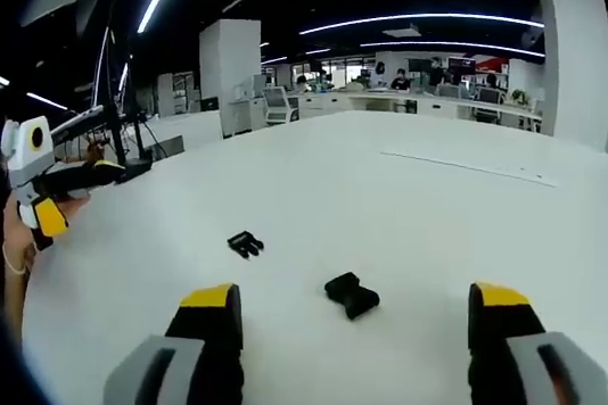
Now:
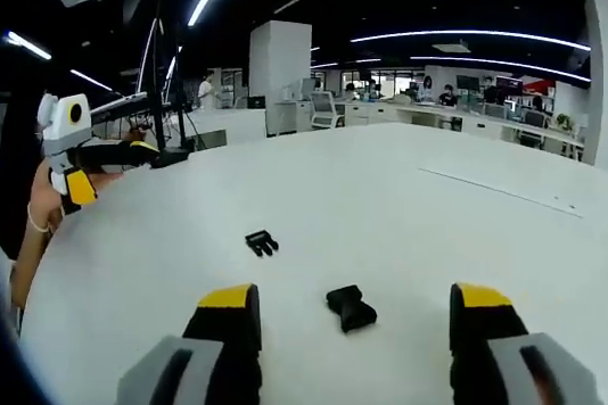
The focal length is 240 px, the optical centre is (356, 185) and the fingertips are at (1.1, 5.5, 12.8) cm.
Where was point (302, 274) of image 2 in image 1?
[293, 269]
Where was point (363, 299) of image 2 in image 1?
[361, 284]
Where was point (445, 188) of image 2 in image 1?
[417, 169]
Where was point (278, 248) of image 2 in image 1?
[263, 247]
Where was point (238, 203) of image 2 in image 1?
[211, 208]
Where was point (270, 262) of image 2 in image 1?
[257, 261]
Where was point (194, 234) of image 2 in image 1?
[171, 247]
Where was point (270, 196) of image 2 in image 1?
[243, 196]
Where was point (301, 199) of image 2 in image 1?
[275, 195]
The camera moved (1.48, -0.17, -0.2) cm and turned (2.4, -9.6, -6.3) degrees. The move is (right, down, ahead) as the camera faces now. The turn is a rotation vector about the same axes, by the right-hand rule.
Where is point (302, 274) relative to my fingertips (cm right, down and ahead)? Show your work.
Same point in image 1: (293, 269)
Lens distortion: small
Without the rotation = (293, 269) rotated by (-2.4, 9.6, 6.3) degrees = (325, 272)
Disparity in x = 325 − 302 = 23 px
Pixels from centre = 325 − 356 = -31 px
Depth = (focal length × move right − pixels from centre × move ahead) / disparity = (240 × 1.48 − (-31) × (-0.2)) / 23 = (355.2 − 6.2) / 23 = 349 / 23 = 15.2 cm
Right of the camera ≈ -3.7 cm
Down from the camera ≈ 6.1 cm
Offset = (right, down, depth) − fingertips = (-3.7, 6.1, 15.2) − (1.1, 5.5, 12.8) = (-4.8, 0.6, 2.4) cm
Between the fingers? no
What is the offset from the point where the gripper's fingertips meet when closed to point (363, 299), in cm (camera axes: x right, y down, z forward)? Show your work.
Same point in image 1: (361, 284)
Lens distortion: small
Without the rotation = (361, 284) rotated by (-2.4, 9.6, 6.3) degrees = (390, 300)
Disparity in x = 390 − 363 = 27 px
Pixels from centre = 390 − 356 = 34 px
Depth = (focal length × move right − pixels from centre × move ahead) / disparity = (240 × 1.48 − 34 × (-0.2)) / 27 = (355.2 − (-6.8)) / 27 = 362 / 27 = 13.4 cm
Right of the camera ≈ 0.4 cm
Down from the camera ≈ 6.9 cm
Offset = (right, down, depth) − fingertips = (0.4, 6.9, 13.4) − (1.1, 5.5, 12.8) = (-0.7, 1.4, 0.6) cm
Between the fingers? maybe
